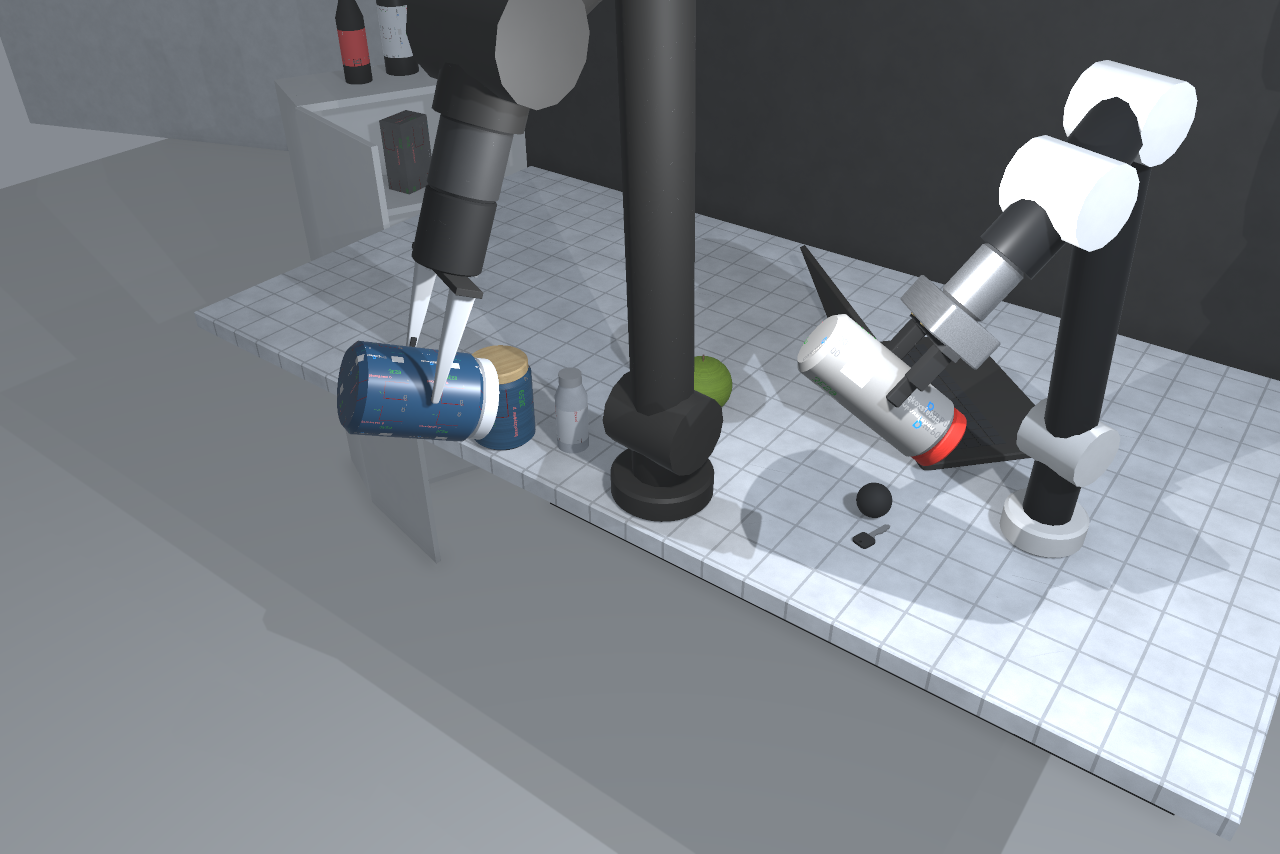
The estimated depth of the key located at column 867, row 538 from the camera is 1.20 m.
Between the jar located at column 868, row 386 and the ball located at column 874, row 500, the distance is 0.37 m.
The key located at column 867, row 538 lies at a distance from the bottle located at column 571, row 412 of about 0.40 m.
